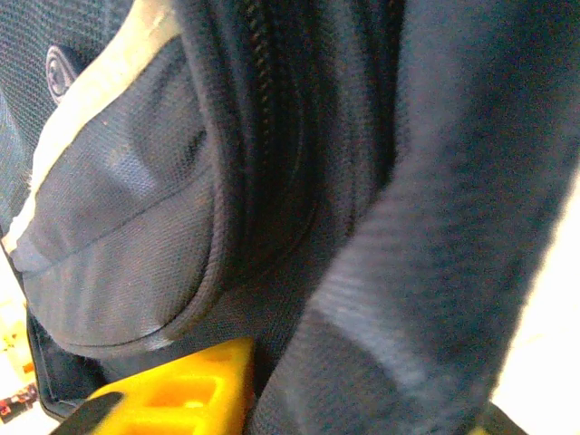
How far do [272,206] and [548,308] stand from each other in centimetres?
7.2

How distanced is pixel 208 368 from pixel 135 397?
0.050ft

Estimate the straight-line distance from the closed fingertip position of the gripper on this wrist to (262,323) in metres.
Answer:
0.012

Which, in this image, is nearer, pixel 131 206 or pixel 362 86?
pixel 362 86

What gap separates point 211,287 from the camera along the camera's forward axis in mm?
79

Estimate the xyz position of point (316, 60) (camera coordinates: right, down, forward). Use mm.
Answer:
(5, -30, 66)

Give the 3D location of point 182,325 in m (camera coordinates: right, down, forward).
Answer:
(-0.026, 0.025, 0.086)

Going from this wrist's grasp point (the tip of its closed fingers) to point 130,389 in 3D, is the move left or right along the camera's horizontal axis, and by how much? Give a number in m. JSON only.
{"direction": "left", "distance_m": 0.030}

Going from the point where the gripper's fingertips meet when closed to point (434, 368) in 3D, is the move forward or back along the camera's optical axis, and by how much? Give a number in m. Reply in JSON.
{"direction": "back", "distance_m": 0.040}

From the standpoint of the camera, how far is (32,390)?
21.81 inches

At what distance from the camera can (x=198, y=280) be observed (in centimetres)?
7.9

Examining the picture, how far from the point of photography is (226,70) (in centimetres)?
6.3

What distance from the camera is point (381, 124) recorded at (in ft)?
0.211

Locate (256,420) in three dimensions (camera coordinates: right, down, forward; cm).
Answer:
(-0.6, 3.5, 6.2)

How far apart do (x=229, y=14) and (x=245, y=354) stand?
68 millimetres

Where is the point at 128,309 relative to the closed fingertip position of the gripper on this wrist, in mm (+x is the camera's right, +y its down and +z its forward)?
(-44, -12, 2)

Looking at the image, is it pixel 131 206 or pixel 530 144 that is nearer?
pixel 530 144

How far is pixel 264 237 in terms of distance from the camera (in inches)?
3.21

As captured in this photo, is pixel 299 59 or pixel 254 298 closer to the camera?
pixel 299 59

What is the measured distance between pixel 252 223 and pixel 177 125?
25 mm

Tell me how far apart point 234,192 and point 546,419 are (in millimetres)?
101

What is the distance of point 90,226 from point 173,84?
5.4cm

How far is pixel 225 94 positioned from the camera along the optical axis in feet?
0.210

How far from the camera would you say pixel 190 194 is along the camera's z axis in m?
0.076

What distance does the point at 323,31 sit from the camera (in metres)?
0.063
